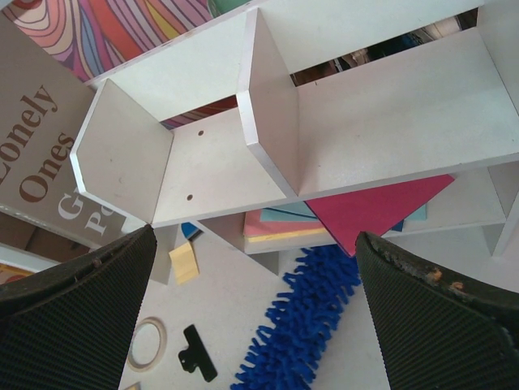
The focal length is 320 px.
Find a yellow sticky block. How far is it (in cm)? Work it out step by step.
Location: (182, 257)
Endpoints: (179, 246), (188, 280)
Size in the image = √((188 − 179)² + (280 − 246)²) = 35 px
Actual size ≈ 7.5 cm
Depth = focal length × actual size ÷ size in the image = 320 × 7.5 ÷ 35 = 68.6 cm
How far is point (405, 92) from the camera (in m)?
0.305
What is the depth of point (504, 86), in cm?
26.4
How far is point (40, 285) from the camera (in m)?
0.079
